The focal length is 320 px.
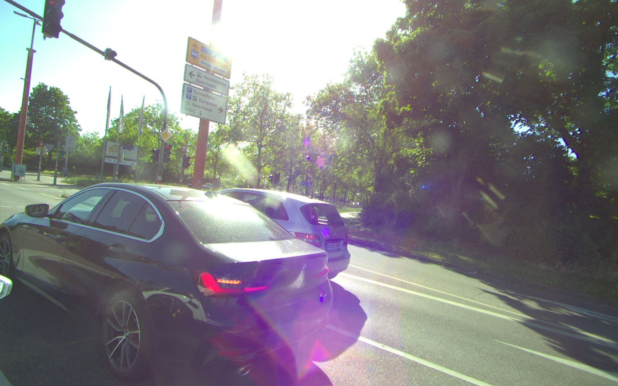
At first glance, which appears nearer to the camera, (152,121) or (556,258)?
(556,258)

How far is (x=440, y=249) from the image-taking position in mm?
12718

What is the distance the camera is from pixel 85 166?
6024cm

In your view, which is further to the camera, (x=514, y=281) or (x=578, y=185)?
(x=578, y=185)

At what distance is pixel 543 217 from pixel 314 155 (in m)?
21.0

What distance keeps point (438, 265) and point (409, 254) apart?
1194 mm

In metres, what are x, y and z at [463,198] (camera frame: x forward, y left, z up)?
(15.48, -7.44, 0.14)

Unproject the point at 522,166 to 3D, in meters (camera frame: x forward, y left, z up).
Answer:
(15.00, -10.02, 1.62)

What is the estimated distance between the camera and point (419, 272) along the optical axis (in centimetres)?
867

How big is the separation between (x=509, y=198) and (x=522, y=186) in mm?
1025

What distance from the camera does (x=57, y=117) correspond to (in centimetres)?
5278

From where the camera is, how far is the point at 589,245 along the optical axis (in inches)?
418

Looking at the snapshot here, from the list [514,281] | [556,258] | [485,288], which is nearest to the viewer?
[485,288]

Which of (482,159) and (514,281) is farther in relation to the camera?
(482,159)

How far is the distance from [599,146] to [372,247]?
7.68 m

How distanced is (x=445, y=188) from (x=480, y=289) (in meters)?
9.42

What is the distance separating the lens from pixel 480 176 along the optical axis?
15385 mm

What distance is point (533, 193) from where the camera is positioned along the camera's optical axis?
1498cm

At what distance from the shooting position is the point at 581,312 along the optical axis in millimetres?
6743

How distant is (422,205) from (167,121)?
35.6m

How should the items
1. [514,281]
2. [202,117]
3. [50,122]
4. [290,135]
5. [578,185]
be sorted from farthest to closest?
[50,122], [290,135], [578,185], [202,117], [514,281]

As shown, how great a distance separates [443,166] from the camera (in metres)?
12.7

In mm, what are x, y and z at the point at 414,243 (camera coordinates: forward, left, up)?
(13557, -4437, -1736)
